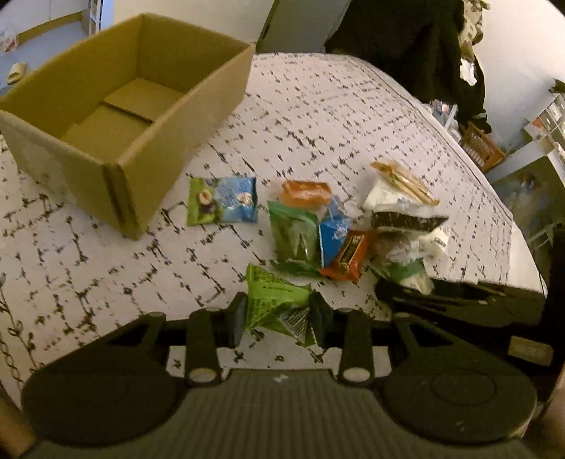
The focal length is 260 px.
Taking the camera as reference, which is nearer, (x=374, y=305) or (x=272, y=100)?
(x=374, y=305)

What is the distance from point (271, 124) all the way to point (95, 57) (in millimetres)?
226

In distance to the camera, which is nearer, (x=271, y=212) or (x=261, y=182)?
(x=271, y=212)

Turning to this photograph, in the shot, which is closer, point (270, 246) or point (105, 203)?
point (105, 203)

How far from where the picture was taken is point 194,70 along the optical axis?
0.796ft

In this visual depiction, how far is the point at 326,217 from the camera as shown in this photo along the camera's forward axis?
0.232 metres

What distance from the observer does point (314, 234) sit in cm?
20.7

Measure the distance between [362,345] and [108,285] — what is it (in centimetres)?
17.8

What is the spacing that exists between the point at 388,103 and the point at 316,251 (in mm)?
418

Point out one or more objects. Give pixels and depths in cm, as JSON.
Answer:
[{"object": "orange packet", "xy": [305, 192], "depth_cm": 23.7}, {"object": "green-and-blue packet", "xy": [222, 205], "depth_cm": 21.3}, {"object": "orange bar", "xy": [350, 254], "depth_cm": 22.0}, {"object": "basket", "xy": [484, 148], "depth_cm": 51.0}, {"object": "green bag", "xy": [295, 237], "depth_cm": 20.3}, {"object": "bright green snack packet", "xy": [274, 300], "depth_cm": 13.2}]

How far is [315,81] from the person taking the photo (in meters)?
0.404

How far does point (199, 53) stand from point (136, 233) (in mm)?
202

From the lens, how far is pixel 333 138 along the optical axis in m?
0.329

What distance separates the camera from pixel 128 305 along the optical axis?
162mm

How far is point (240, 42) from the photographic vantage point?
206 mm

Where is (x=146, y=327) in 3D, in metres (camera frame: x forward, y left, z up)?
(0.082, 0.048, -0.033)

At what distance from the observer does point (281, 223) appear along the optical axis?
20.4 cm

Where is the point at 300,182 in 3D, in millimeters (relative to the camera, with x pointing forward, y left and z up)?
(243, -19, 50)
